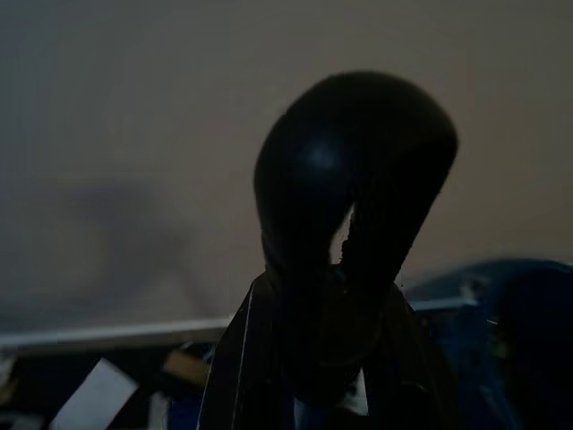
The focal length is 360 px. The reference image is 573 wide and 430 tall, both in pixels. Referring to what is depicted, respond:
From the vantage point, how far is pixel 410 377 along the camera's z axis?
64mm

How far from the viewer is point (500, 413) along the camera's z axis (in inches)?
16.71

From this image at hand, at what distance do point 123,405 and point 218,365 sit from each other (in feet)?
2.328

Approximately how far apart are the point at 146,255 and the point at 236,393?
41.4 cm

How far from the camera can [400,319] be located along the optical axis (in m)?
0.074

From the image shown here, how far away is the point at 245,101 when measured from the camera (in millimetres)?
268

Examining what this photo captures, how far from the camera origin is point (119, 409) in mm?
636

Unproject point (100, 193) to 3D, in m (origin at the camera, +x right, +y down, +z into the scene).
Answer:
(-0.176, -0.015, 0.343)

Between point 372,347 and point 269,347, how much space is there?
0.020 meters

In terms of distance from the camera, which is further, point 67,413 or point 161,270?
point 67,413

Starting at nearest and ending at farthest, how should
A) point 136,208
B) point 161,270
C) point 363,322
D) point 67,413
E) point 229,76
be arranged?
point 363,322 → point 229,76 → point 136,208 → point 161,270 → point 67,413

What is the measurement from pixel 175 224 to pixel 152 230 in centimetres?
3.1

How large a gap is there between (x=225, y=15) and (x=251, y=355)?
0.209 meters

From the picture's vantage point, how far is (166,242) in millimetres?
420

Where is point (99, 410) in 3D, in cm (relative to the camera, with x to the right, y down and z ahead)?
(-32.6, 35.0, 63.0)

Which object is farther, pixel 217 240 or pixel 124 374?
pixel 124 374

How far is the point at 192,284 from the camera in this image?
517 mm

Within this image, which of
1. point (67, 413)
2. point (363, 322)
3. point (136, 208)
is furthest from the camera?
point (67, 413)

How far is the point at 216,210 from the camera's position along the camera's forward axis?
0.374 metres

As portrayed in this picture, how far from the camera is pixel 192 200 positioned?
358 mm

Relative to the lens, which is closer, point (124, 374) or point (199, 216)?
point (199, 216)

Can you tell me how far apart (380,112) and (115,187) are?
333 millimetres

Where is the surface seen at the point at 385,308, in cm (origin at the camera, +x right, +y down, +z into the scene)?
(2.1, 2.1, 7.6)
